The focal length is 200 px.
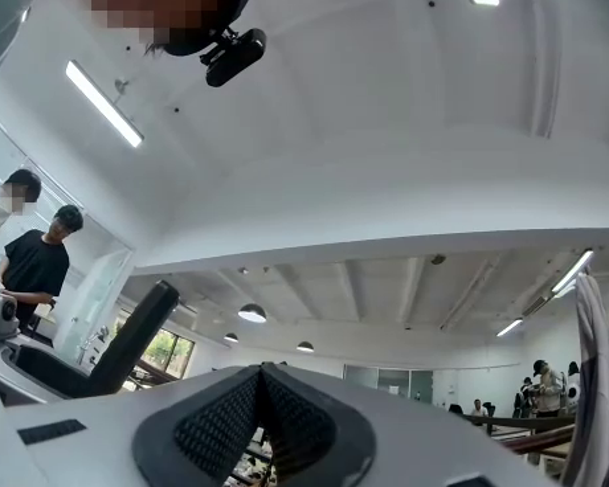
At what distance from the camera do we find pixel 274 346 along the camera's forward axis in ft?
19.766

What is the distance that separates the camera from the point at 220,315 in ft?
20.962

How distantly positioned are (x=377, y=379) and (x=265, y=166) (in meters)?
6.477

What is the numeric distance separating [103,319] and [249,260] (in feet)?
8.031

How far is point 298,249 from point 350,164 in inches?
42.37

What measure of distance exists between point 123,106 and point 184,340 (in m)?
6.075

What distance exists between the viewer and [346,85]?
6.242 feet

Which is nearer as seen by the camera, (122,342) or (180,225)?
(122,342)

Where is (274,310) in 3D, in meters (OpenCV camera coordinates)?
(-0.896, 2.102, 6.019)

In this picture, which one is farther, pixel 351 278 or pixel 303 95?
pixel 351 278

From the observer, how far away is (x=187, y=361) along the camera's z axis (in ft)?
15.719

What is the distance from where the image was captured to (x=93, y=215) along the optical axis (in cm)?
191.4

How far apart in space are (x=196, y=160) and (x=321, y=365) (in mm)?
6206

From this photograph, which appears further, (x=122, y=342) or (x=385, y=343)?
(x=385, y=343)

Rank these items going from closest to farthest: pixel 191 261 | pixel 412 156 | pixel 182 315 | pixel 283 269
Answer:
pixel 412 156, pixel 191 261, pixel 283 269, pixel 182 315

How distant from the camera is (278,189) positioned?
7.008ft

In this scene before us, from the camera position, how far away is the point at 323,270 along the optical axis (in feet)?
14.203

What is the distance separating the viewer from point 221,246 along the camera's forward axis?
1866 mm

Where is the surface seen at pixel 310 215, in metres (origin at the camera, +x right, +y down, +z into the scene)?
(0.053, -0.240, 1.708)

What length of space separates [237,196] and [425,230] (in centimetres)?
204.3

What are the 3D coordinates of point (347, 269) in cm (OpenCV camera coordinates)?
(88.7, 51.9, 413.1)

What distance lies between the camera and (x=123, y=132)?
55.94 inches

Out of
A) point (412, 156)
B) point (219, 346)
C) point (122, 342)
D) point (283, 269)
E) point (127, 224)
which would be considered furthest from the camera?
point (219, 346)
